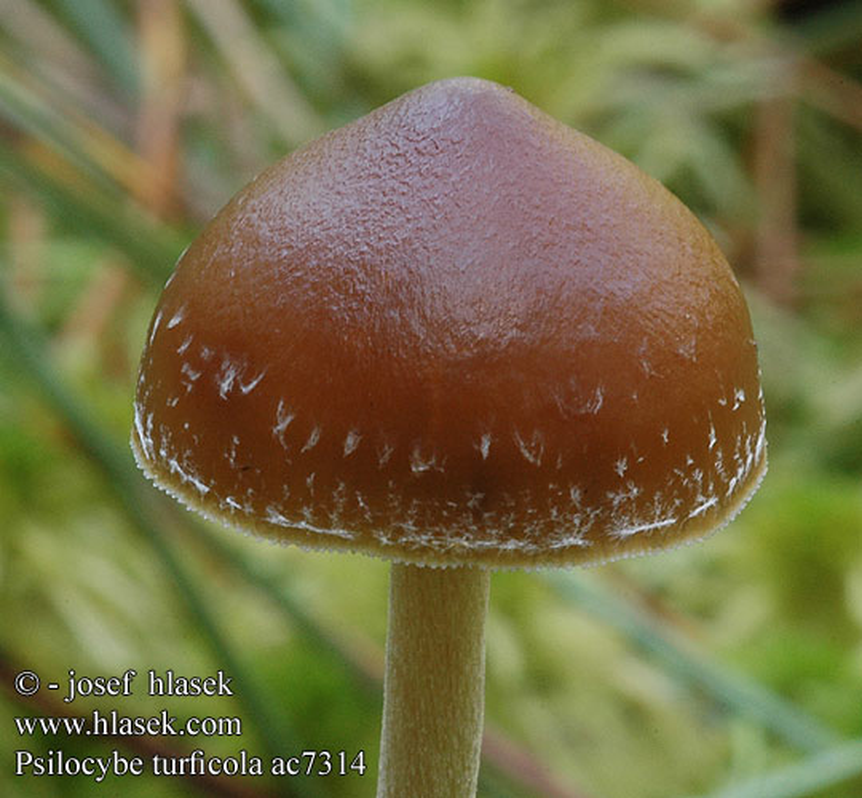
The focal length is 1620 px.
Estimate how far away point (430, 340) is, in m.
0.052
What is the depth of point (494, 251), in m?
0.053
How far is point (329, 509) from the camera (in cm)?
5.3
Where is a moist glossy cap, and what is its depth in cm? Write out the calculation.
Pixel: (454, 347)
Endpoints: (152, 337), (755, 361)
Span in the image = √((755 - 152)² + (361 - 337)²) = 603 px
True span ≈ 2.0 cm
Distance = focal length · true span / span in the image = 1620 · 2.0 / 603 = 5.4 cm
